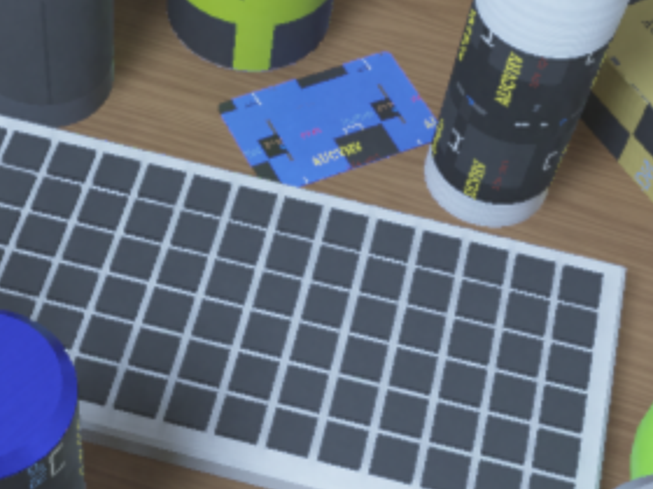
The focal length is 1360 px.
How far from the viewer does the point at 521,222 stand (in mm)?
578

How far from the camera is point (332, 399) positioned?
19.59 inches

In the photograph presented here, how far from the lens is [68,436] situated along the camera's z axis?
1.173 ft

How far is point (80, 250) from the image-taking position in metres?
0.522

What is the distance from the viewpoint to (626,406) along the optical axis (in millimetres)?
531
